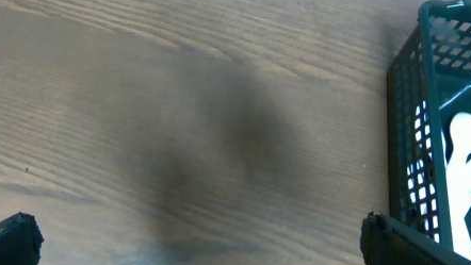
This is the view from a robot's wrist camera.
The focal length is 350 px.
### how far to the black basket located at (464, 67) from the fingertips
Report lengths in millimeters. Return JSON.
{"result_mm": 397}

